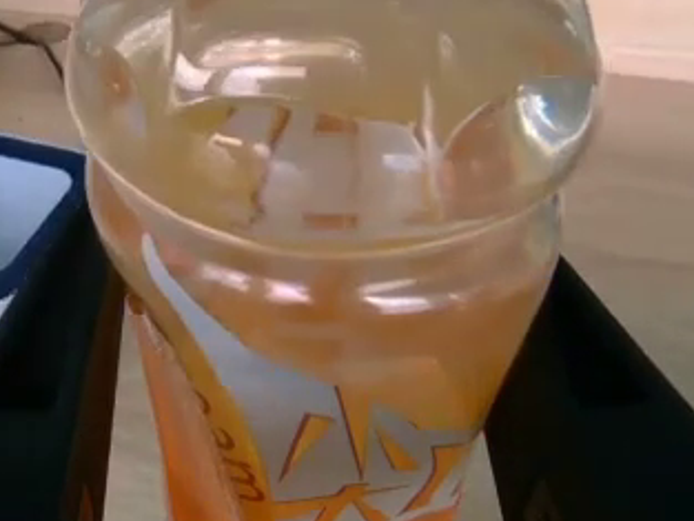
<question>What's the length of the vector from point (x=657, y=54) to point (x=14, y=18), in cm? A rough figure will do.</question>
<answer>Best guess: 52 centimetres.</answer>
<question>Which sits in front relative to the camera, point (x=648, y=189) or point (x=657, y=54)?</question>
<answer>Point (x=648, y=189) sits closer.</answer>
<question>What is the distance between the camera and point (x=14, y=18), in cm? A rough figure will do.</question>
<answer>It's about 60 centimetres away.</answer>
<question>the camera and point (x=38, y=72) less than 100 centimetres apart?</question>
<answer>Yes.</answer>
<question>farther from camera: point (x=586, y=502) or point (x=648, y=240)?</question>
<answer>That would be point (x=648, y=240).</answer>
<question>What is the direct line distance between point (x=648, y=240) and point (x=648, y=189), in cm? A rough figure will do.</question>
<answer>They're about 5 centimetres apart.</answer>
